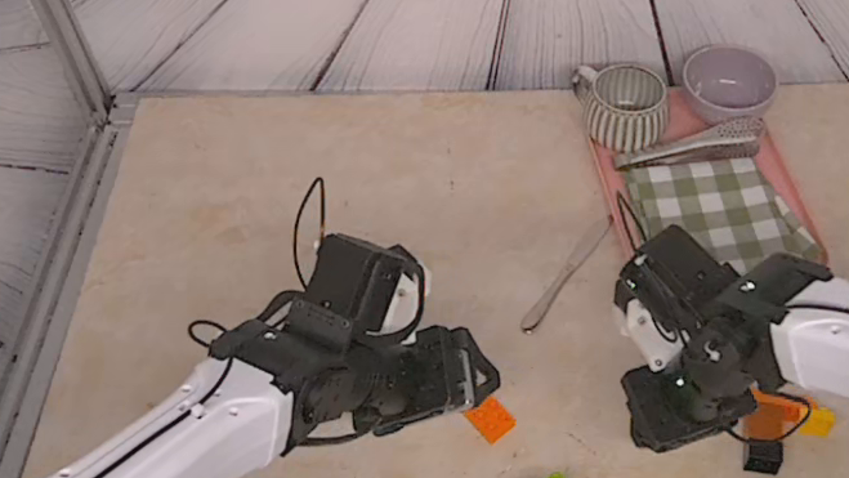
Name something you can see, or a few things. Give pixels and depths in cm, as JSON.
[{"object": "ribbed grey cup", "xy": [626, 106], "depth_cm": 112.9}, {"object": "purple bowl", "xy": [724, 84], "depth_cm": 120.5}, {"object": "metal tongs", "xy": [716, 142], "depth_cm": 113.0}, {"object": "pink tray", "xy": [684, 129], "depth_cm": 118.6}]
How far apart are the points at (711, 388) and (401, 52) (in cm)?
64.7
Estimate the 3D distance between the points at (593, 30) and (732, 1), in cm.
17.1
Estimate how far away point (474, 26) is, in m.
1.198
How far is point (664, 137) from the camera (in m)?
1.157
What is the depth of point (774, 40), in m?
1.220
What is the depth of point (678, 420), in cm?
78.3
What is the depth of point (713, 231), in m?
1.084
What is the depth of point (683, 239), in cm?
73.6
